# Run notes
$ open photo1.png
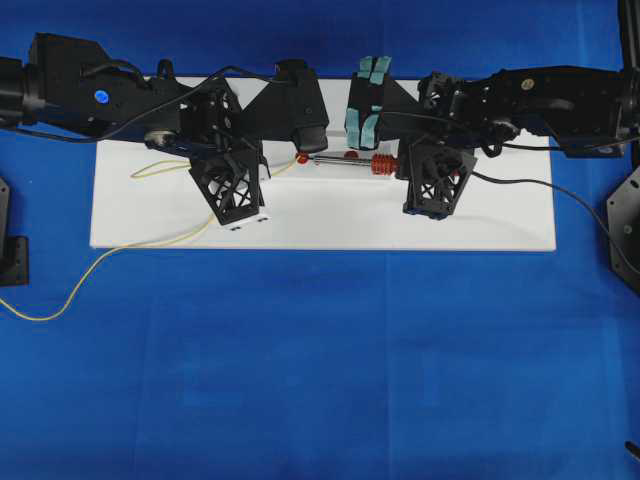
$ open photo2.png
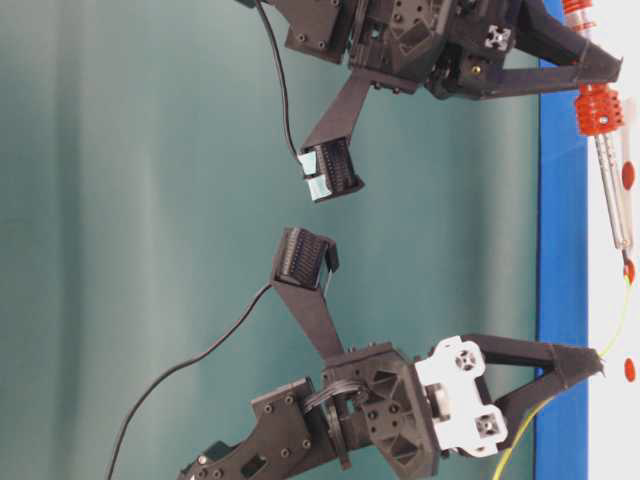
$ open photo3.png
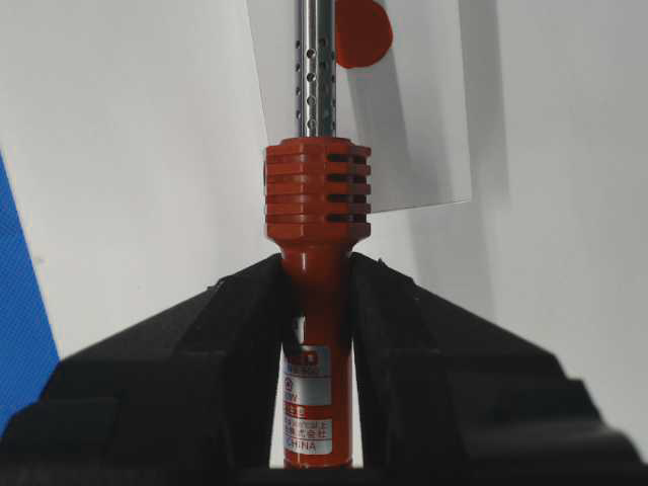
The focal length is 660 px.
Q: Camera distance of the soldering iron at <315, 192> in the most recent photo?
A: Looks like 14.5 centimeters.
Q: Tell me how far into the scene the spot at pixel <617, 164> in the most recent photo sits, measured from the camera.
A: The spot at pixel <617, 164> in the most recent photo sits about 20.0 centimeters away.
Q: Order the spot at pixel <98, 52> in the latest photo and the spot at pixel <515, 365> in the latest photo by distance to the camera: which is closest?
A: The spot at pixel <515, 365> in the latest photo is in front.
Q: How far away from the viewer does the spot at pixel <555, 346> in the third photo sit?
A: It's 21.5 centimeters away.
